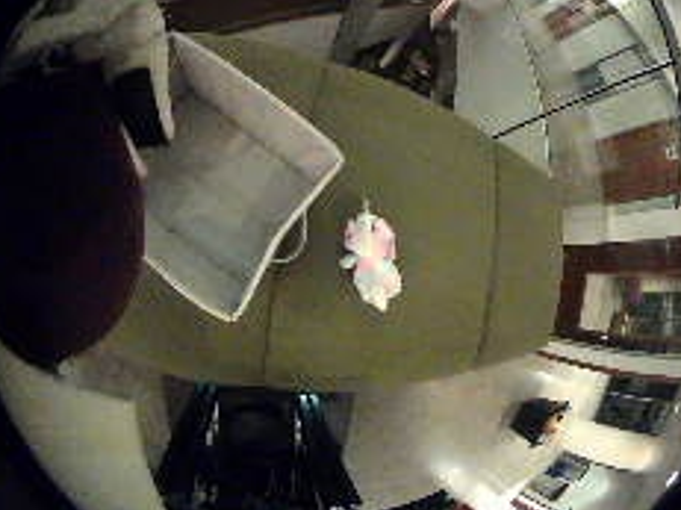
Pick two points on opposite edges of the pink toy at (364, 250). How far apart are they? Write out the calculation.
Physical size ≈ 13.1 cm
Edges: (345, 228), (399, 288)
Size in the image = √((399 − 345)² + (288 − 228)²) = 81 px
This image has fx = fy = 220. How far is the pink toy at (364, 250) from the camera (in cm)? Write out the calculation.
Depth = focal length × physical size ÷ size in the image = 220 × 13.1 ÷ 81 = 35.6 cm
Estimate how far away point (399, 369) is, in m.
0.448
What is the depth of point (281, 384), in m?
0.357
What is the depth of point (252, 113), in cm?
28.1
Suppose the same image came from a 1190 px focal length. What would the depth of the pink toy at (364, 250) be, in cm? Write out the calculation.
Depth = focal length × physical size ÷ size in the image = 1190 × 13.1 ÷ 81 = 192.5 cm
